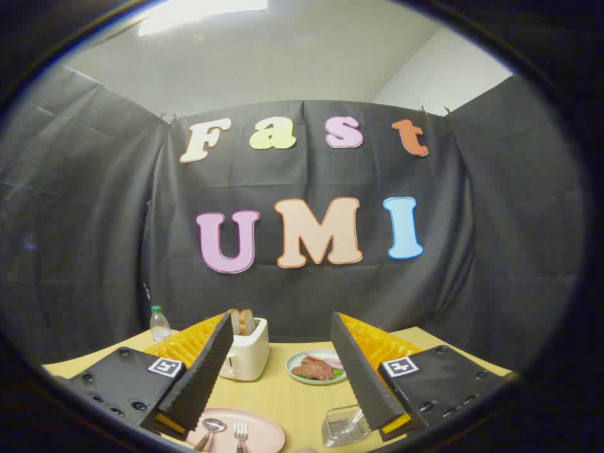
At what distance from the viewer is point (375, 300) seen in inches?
29.77

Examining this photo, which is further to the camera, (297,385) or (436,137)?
(436,137)

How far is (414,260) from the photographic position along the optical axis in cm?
76.7

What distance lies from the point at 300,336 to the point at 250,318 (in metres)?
0.348

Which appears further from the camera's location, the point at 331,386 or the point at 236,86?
the point at 236,86

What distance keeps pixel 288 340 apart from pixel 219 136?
45.22 inches

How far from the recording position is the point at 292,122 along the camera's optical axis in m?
0.908

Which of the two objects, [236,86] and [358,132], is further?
[236,86]

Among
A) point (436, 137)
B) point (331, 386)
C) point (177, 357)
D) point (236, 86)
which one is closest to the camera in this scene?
point (177, 357)

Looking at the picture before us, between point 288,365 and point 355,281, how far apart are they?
1.474 ft

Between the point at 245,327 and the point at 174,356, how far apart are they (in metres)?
0.473

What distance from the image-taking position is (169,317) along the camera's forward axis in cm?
73.2

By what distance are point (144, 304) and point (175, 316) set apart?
0.640ft

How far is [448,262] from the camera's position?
740 mm

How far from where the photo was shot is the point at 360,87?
4.102 feet

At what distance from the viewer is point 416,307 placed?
0.716m

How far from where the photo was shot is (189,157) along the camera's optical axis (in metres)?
0.891

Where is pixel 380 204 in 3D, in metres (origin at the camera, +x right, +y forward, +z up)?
(0.330, 0.822, 0.109)

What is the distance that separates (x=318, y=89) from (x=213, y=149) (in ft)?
3.410

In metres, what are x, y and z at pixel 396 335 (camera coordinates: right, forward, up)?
(0.380, 0.636, -0.477)

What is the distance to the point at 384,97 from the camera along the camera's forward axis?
46.97 inches

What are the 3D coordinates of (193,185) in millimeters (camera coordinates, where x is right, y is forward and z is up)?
(-503, 854, 224)

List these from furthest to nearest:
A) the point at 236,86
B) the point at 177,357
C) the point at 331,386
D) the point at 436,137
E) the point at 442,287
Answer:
the point at 236,86
the point at 436,137
the point at 442,287
the point at 331,386
the point at 177,357
